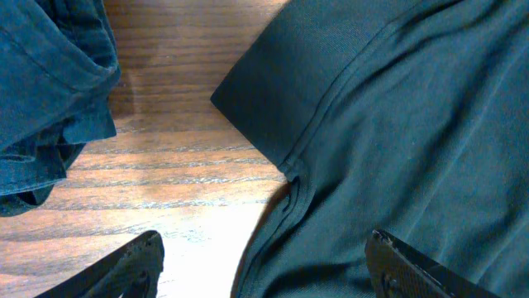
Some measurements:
Which direction along each gripper axis, and how far, to get the fingertips on the dark navy garment located at (59, 69)?
A: right by 5.4 centimetres, down by 6.0 centimetres, forward by 0.2 centimetres
B: left by 5.4 centimetres, down by 6.0 centimetres, forward by 0.2 centimetres
C: right by 5.4 centimetres, up by 6.0 centimetres, forward by 0.2 centimetres
D: left by 5.4 centimetres, up by 6.0 centimetres, forward by 0.2 centimetres
D
Determine the axial distance between the fingertips and the black T-shirt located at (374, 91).
A: 105.9 centimetres
B: 51.8 centimetres
C: 12.4 centimetres
D: 25.3 centimetres
C
Need the vertical delta between the gripper's pointing axis and the black T-shirt in end-effector coordinates.
A: up by 2.4 centimetres
B: down by 2.4 centimetres
A
With respect to the gripper, is the black T-shirt located on the left or on the right?
A: right
B: left
A
